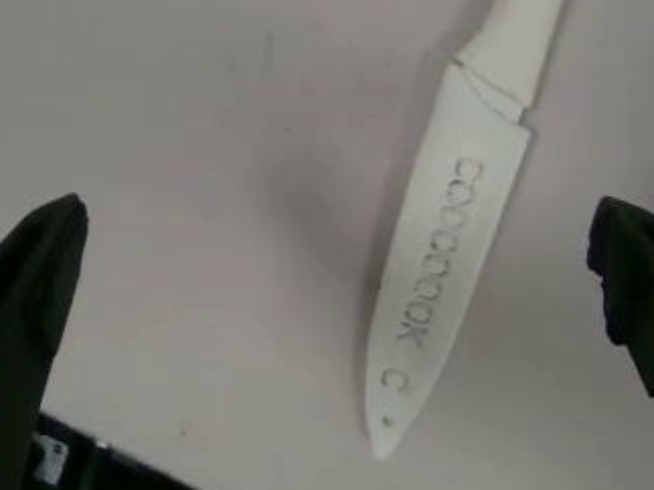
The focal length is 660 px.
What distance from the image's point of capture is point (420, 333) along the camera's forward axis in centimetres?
19.1

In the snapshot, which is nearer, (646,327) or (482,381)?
(646,327)

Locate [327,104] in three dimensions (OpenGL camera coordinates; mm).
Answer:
(0, 39, -184)

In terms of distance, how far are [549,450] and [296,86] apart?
12.9 centimetres

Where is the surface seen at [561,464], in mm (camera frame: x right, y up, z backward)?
(69, -65, -198)

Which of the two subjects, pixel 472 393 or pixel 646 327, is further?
pixel 472 393

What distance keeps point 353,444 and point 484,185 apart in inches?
3.41

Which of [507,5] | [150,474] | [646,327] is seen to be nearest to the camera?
[646,327]

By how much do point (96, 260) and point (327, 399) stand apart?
0.266 ft

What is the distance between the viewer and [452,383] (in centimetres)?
19.6

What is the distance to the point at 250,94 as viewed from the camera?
185mm

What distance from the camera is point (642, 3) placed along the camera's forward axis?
17.6 centimetres

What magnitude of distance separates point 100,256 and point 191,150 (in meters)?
0.043

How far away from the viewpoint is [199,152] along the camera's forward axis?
0.618ft

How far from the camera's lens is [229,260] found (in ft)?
0.634

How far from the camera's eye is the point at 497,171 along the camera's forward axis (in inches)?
7.08

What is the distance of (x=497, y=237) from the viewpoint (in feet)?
0.617

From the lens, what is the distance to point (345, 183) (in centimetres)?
18.8

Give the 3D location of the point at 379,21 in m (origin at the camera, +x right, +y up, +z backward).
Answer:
(0.014, 0.061, -0.180)

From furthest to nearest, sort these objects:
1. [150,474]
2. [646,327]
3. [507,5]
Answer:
[150,474], [507,5], [646,327]

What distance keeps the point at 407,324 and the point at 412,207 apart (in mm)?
34

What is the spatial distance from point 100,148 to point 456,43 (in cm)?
10.5
